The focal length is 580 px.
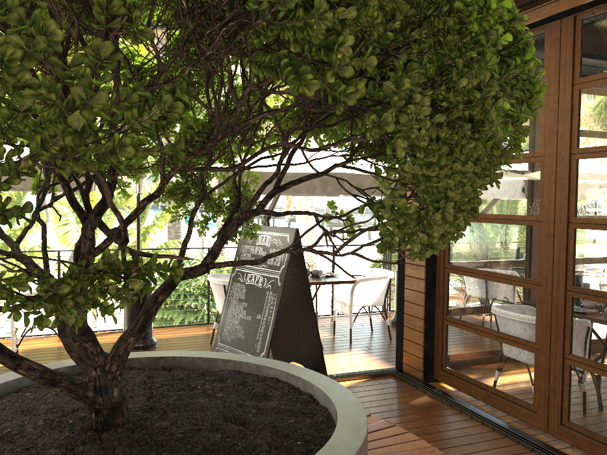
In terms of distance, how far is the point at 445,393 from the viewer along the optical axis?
4797mm

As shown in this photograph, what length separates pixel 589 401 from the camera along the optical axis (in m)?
3.70

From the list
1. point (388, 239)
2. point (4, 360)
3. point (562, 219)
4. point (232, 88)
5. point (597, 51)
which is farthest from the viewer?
point (562, 219)

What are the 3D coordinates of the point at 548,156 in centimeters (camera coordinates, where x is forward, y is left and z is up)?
(395, -167, 49)

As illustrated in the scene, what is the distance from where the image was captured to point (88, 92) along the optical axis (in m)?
0.75

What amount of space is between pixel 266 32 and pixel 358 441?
1.38 m

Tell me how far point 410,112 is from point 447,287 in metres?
4.29

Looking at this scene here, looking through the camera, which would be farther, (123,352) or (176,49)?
(176,49)

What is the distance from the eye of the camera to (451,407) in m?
4.54

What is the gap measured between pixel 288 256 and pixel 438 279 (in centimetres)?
148

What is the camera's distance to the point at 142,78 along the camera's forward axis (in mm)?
2963

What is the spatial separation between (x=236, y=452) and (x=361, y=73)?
149 cm

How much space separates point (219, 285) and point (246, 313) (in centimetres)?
132

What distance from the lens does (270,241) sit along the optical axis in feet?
15.4

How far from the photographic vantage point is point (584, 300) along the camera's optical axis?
12.2 ft

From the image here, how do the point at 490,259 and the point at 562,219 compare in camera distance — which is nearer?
the point at 562,219

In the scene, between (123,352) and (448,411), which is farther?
(448,411)

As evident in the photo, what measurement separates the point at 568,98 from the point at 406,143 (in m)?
3.31

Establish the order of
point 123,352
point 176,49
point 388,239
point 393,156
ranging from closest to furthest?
point 393,156, point 388,239, point 123,352, point 176,49

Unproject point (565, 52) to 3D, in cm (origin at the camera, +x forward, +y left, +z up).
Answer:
(381, -173, 116)

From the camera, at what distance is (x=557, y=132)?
12.8 ft

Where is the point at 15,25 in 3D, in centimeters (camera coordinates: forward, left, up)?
(68, 34, 24)

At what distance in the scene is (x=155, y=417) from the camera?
6.58 ft
